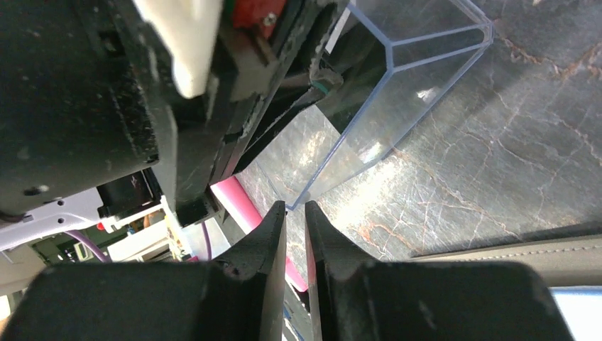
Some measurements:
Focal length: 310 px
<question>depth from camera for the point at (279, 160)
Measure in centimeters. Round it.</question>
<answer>27 cm</answer>
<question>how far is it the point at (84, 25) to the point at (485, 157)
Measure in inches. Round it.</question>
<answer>5 in</answer>
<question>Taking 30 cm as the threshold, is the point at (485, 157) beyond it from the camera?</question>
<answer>no</answer>
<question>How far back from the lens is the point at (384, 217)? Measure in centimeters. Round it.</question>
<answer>19 cm</answer>
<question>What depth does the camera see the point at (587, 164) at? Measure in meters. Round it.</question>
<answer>0.10 m</answer>
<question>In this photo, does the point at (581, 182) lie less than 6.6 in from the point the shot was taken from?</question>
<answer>yes</answer>
